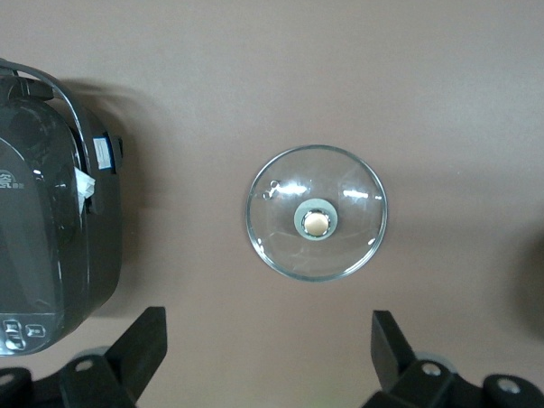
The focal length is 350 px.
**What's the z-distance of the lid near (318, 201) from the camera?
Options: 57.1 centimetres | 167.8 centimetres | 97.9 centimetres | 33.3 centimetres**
57.1 centimetres

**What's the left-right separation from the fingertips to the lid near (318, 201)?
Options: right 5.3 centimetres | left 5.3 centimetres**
right 5.3 centimetres

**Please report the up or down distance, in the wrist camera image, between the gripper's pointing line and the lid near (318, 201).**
up 1.9 centimetres

